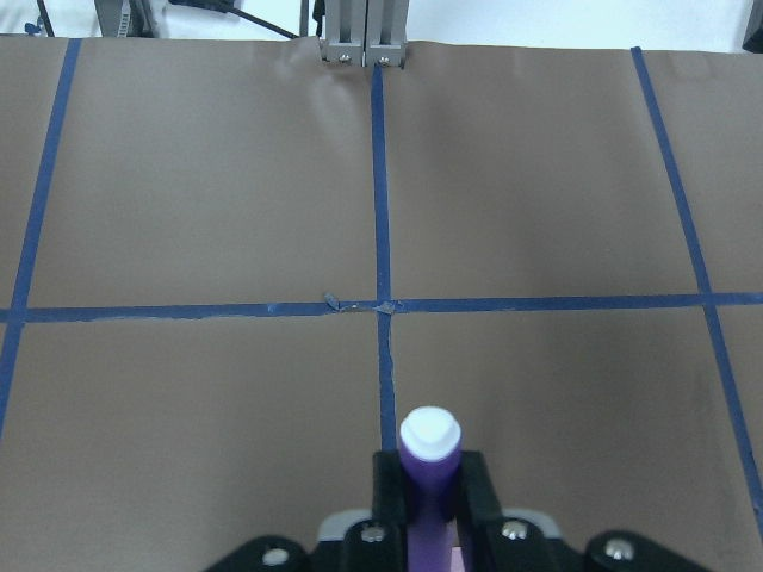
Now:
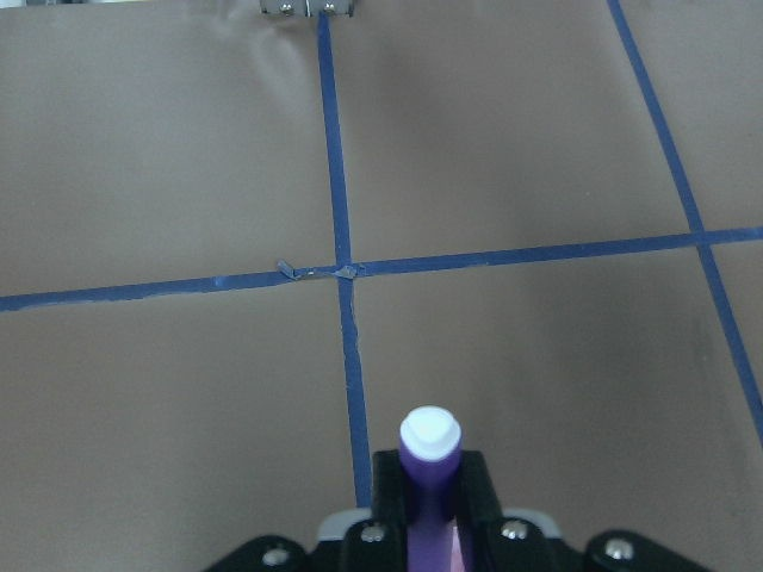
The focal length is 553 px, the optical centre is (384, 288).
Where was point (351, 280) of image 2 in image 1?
[389, 315]
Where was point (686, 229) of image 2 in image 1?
[694, 290]
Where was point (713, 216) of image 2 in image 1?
[721, 279]
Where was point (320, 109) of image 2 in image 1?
[369, 154]
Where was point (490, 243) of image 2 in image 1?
[516, 290]
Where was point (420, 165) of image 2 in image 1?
[457, 213]
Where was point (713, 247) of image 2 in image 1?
[718, 308]
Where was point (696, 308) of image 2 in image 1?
[699, 364]
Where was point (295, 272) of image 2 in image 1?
[339, 304]
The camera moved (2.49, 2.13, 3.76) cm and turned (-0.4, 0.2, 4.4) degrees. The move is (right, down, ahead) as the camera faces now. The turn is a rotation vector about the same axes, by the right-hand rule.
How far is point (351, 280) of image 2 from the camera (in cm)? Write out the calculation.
Match in image 1: (389, 315)
Lens distortion: small
With the camera's turn undone = (389, 315) rotated by (0.4, -0.2, -4.4) degrees = (389, 311)
Shift in x = 389 - 351 = 38 px
Pixels from centre = 389 - 384 = 5 px
Depth = (focal length × move right - pixels from centre × move ahead) / shift = (553 × 2.49 - 5 × 3.76) / 38 = (1376.97 - 18.8) / 38 = 1358.17 / 38 = 35.7 cm
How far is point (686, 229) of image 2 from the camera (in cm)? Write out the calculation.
Match in image 1: (694, 290)
Lens distortion: small
With the camera's turn undone = (694, 290) rotated by (0.4, -0.2, -4.4) degrees = (691, 262)
Shift in y = 262 - 229 = 33 px
Pixels from centre = 262 - 288 = -26 px
Depth = (focal length × move down - pixels from centre × move ahead) / shift = (553 × 2.13 - (-26) × 3.76) / 33 = (1177.89 - (-97.76)) / 33 = 1275.65 / 33 = 38.7 cm
